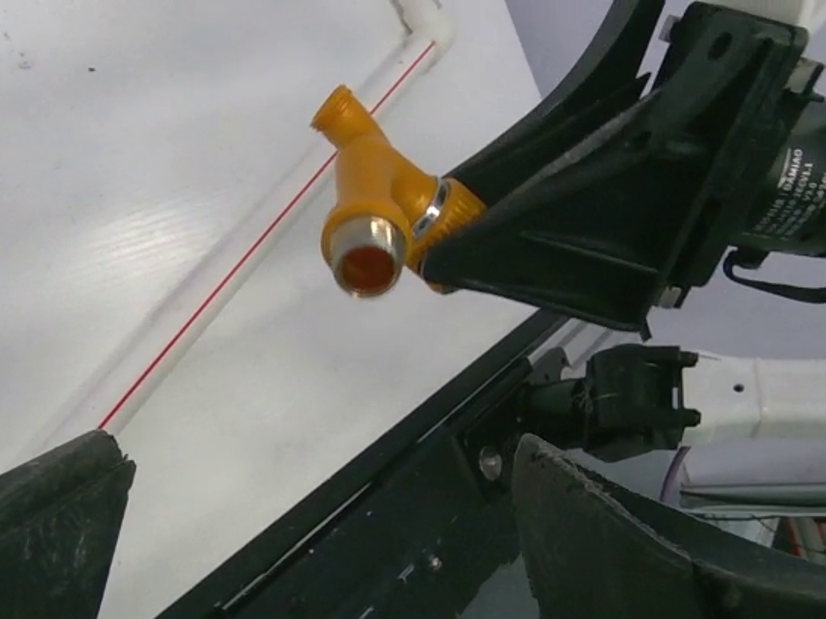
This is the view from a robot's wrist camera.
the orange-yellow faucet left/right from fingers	right: 2.1 centimetres
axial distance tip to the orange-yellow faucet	6.8 centimetres
